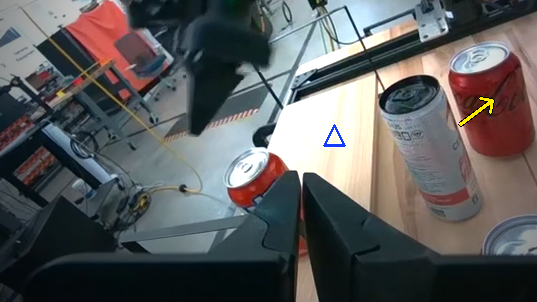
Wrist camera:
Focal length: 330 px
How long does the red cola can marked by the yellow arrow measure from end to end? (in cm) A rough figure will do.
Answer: 13 cm
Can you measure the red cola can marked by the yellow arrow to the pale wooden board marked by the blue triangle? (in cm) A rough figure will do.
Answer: 23 cm
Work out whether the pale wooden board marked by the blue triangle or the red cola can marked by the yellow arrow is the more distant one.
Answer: the pale wooden board
